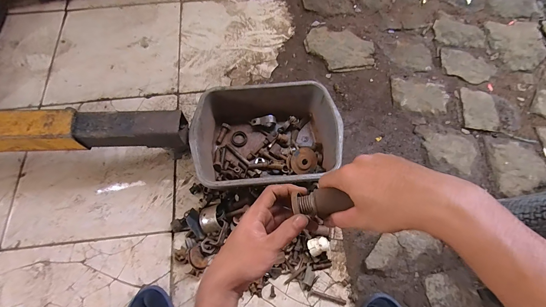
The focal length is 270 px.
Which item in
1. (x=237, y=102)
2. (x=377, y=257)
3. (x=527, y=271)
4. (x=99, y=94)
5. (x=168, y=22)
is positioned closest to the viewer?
(x=527, y=271)

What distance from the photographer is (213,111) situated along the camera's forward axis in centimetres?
71.2

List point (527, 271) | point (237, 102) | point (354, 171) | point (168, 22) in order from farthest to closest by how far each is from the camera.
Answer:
point (168, 22), point (237, 102), point (354, 171), point (527, 271)

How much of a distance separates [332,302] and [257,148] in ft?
1.31

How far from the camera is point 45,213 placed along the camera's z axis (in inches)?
25.58

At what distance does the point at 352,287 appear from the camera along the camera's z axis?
0.60 metres

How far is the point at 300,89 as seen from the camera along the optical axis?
0.69 metres

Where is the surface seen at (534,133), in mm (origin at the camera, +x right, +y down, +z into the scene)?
(726, -56, 748)

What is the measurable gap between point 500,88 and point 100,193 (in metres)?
1.16

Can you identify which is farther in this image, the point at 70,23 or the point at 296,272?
the point at 70,23

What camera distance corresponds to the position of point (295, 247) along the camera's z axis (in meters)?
0.63

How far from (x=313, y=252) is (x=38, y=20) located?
44.87 inches

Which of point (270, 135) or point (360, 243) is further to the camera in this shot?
point (270, 135)

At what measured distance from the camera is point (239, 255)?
28.7cm

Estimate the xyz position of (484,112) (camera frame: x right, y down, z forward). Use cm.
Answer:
(59.3, -11.6, 75.6)

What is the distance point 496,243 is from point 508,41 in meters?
0.97

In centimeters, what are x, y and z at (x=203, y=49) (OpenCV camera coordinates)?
(-22.6, -33.6, 87.0)

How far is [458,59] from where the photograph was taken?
832mm

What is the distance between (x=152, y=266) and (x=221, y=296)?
1.352 feet

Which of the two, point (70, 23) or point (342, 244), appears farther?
point (70, 23)

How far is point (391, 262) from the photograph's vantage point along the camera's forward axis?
1.969 ft

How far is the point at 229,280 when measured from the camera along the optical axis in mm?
283

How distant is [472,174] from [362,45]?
49.2cm
